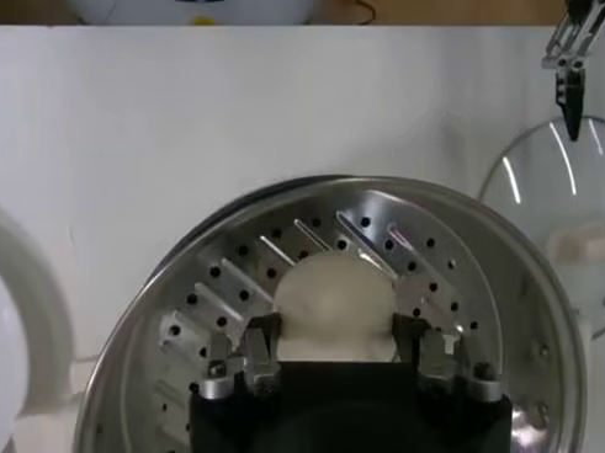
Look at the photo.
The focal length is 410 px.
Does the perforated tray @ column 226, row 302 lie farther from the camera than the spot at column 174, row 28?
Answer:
No.
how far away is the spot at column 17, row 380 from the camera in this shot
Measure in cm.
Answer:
About 36.5 cm.
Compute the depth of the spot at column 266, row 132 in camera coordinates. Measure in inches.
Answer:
About 16.2 in.
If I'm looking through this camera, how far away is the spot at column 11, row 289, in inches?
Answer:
About 14.8 in.
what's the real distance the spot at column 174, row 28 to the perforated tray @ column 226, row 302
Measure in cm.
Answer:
About 27.0 cm.
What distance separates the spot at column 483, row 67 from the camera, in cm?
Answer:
About 45.6 cm.
